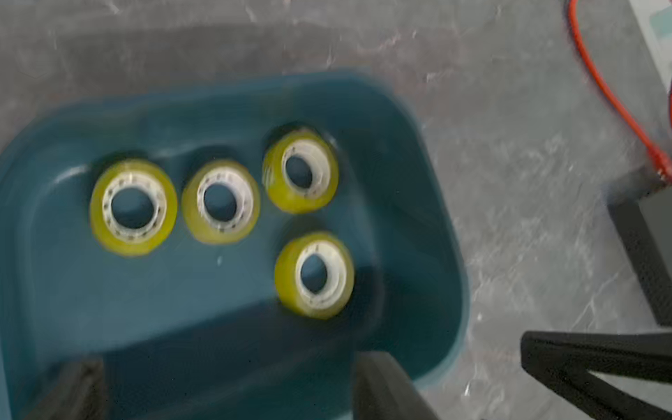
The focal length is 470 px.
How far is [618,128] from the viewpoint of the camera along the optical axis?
21.27 inches

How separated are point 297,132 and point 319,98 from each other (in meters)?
0.03

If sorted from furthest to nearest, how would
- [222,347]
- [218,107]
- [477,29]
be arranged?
1. [477,29]
2. [222,347]
3. [218,107]

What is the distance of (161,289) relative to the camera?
10.50 inches

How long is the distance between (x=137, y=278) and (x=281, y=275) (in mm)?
89

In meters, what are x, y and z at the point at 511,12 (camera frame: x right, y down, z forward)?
(0.166, -0.185, 0.490)

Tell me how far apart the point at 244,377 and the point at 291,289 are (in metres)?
0.05

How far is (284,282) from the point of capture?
0.30 meters

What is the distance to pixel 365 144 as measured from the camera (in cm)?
34.2

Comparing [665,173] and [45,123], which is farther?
[665,173]

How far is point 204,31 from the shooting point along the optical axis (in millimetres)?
306

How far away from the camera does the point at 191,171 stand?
284 millimetres

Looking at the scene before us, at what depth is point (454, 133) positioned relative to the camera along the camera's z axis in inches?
16.51

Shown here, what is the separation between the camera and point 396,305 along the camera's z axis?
0.34 meters

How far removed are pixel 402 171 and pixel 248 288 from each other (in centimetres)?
12.3

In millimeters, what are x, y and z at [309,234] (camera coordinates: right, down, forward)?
(-19, 13, 310)

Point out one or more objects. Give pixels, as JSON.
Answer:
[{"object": "storage box", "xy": [8, 236]}]

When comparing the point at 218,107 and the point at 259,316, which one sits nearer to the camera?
the point at 218,107
